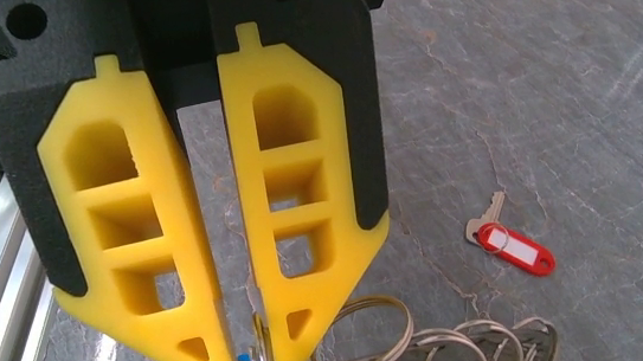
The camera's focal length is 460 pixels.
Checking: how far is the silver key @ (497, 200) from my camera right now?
31.3 centimeters
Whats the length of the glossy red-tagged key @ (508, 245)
4.9 centimeters
